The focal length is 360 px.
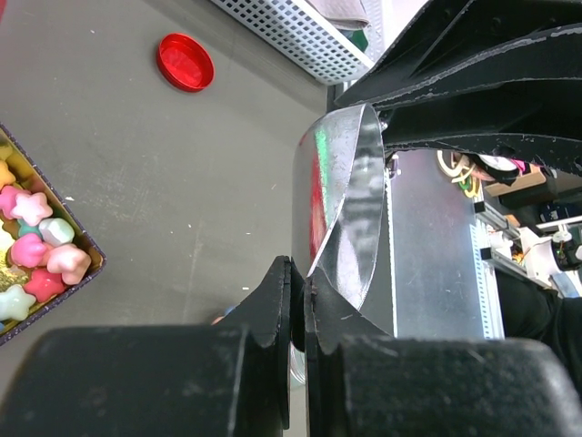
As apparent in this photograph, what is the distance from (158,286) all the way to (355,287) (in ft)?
0.774

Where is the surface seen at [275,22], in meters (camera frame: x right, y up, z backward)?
(-0.025, 0.253, -0.454)

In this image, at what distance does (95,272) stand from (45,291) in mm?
44

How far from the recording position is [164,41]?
1.240 feet

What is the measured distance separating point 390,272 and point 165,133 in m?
0.398

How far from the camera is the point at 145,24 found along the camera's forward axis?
37.8 centimetres

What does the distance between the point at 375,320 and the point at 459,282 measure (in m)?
0.330

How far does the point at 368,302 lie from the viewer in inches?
20.51

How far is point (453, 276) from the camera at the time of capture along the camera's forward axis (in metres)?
0.740

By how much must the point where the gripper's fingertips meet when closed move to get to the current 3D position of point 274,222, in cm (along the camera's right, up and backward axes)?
(-2.7, 1.5, -28.9)

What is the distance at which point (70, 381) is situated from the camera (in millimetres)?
31

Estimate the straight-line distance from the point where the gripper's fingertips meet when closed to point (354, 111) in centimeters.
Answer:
6.9

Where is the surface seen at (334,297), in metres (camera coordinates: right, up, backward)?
(0.011, -0.022, -0.098)

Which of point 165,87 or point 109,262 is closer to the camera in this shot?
point 109,262

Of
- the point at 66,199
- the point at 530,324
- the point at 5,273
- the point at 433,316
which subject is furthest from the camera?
the point at 530,324

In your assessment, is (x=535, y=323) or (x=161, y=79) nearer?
(x=161, y=79)

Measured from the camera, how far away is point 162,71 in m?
0.374

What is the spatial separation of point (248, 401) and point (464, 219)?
909 mm

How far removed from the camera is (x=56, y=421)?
0.029 meters

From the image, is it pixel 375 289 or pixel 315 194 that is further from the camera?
pixel 375 289

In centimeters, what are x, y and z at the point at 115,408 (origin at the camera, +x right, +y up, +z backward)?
(-1.5, -1.6, -3.0)

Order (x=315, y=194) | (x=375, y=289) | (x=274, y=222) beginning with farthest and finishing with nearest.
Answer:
(x=375, y=289), (x=274, y=222), (x=315, y=194)

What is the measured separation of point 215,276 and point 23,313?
16.4 centimetres

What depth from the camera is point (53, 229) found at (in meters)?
0.243

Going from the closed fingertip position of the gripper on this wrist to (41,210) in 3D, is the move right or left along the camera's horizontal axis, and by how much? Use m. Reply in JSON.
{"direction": "left", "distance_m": 0.178}

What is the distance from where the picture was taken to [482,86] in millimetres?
156

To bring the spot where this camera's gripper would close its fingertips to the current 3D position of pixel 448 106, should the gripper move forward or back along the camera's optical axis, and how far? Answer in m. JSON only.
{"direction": "forward", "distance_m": 0.034}
